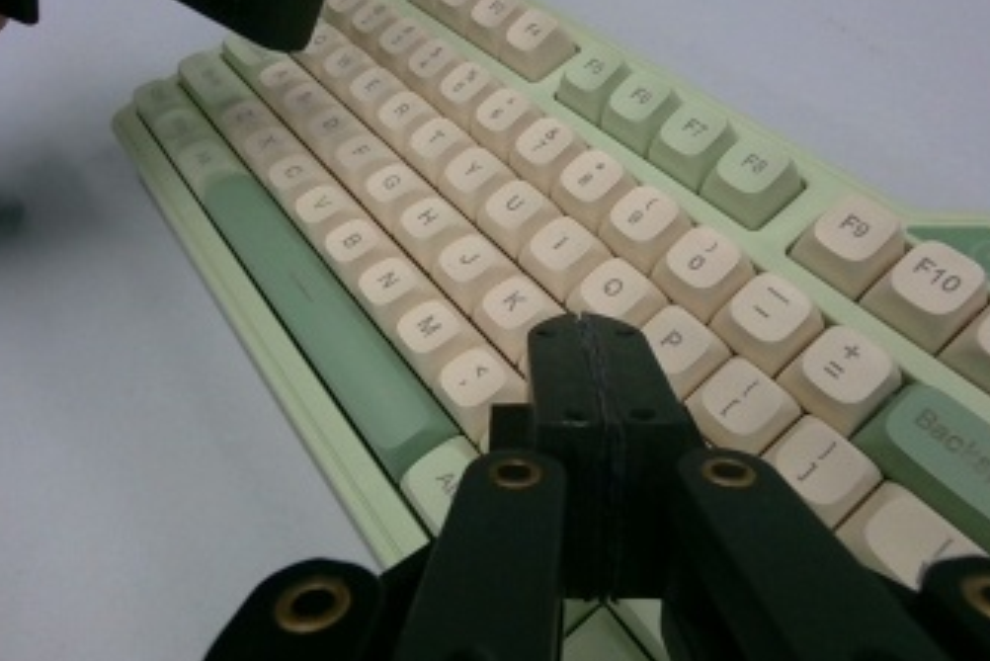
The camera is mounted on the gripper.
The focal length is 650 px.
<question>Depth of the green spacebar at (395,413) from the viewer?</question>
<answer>14.5 centimeters</answer>
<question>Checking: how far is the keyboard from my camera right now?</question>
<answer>18.2 centimeters</answer>
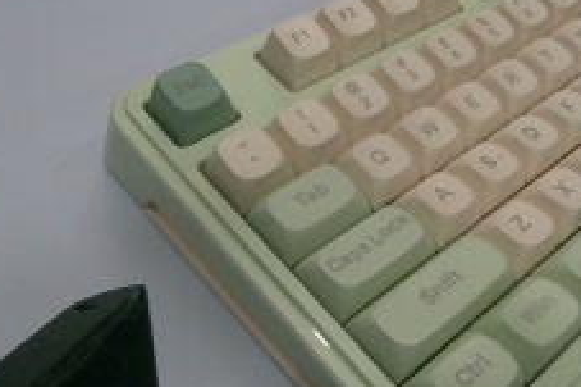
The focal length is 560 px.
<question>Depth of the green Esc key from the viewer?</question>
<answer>14.4 centimeters</answer>
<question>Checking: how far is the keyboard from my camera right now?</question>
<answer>15.5 centimeters</answer>
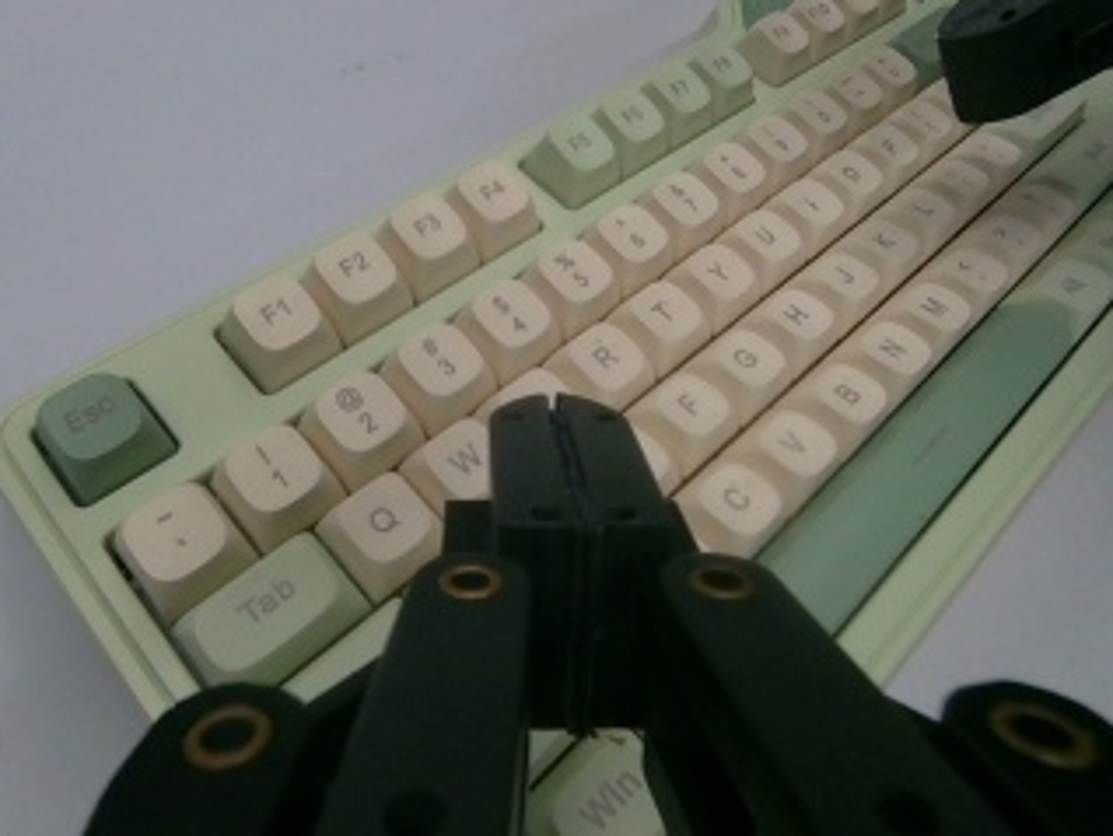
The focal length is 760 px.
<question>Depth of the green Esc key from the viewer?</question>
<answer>13.0 centimeters</answer>
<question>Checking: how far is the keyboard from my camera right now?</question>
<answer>17.3 centimeters</answer>
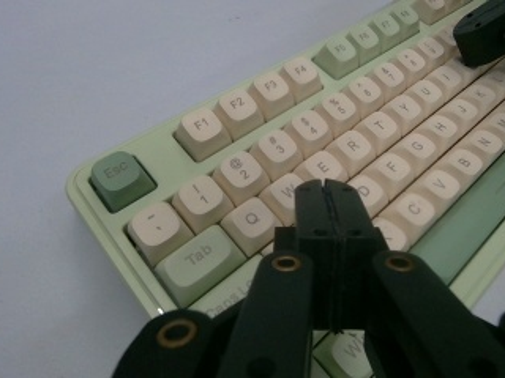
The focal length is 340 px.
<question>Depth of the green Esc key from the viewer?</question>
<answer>12.6 centimeters</answer>
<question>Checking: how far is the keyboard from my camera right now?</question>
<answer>16.8 centimeters</answer>
